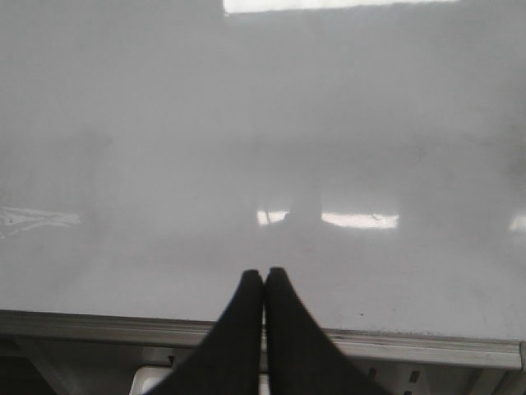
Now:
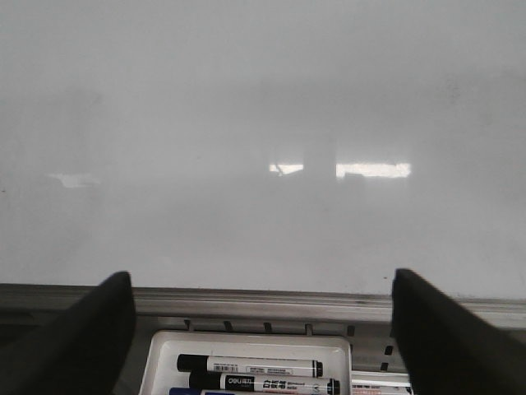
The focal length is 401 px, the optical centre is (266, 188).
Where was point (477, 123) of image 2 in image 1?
[443, 178]
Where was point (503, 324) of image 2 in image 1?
[468, 361]
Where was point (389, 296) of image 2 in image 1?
[364, 332]
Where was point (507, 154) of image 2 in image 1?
[468, 206]
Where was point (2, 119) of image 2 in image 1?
[17, 154]
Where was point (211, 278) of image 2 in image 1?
[200, 310]
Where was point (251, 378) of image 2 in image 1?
out of view
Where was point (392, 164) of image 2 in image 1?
[371, 214]
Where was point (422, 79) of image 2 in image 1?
[395, 139]
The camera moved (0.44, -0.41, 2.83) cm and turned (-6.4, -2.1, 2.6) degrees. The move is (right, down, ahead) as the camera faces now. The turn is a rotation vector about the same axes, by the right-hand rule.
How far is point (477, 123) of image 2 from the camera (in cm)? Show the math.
Same point in image 1: (443, 178)
Lens distortion: small
Corrected for the turn = (443, 178) rotated by (6.4, 2.1, -2.6) degrees = (461, 124)
Parallax in x = 461 − 477 = -16 px
Pixels from centre = 461 − 266 = 195 px
Depth = (focal length × move right − pixels from centre × move ahead) / parallax = (401 × 0.44 − 195 × 2.83) / (-16) = (176.44 − 551.85) / (-16) = -375.41 / (-16) = 23.5 cm
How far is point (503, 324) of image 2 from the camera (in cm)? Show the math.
Same point in image 1: (468, 361)
Lens distortion: small
Corrected for the turn = (468, 361) rotated by (6.4, 2.1, -2.6) degrees = (485, 304)
Parallax in y = 304 − 324 = -20 px
Pixels from centre = 304 − 188 = 116 px
Depth = (focal length × move down − pixels from centre × move ahead) / parallax = (401 × (-0.41) − 116 × 2.83) / (-20) = (-164.41 − 328.28) / (-20) = -492.69 / (-20) = 24.6 cm
